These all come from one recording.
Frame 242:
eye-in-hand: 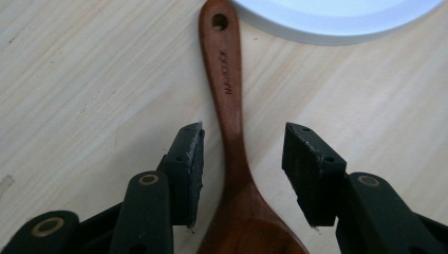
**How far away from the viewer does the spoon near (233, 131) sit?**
about 13.0 centimeters

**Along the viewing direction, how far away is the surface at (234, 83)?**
about 13.1 centimeters

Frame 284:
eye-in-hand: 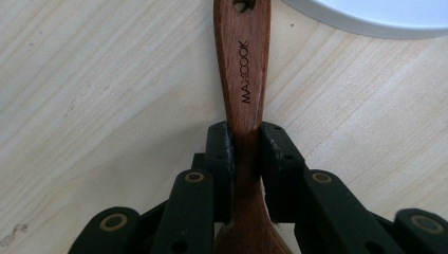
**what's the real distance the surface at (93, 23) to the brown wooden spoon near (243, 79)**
about 7.7 centimeters

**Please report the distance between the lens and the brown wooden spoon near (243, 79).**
about 8.4 centimeters

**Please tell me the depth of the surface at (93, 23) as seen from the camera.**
about 10.5 centimeters

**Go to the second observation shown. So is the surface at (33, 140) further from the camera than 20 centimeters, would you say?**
no

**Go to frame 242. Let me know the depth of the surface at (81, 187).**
about 13.0 centimeters

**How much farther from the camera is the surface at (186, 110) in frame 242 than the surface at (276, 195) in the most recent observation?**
6.0 centimeters

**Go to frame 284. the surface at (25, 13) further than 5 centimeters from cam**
yes

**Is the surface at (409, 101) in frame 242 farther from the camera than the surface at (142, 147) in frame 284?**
yes

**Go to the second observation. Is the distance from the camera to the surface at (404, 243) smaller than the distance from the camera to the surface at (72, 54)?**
yes

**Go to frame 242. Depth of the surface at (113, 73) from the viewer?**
about 13.4 centimeters

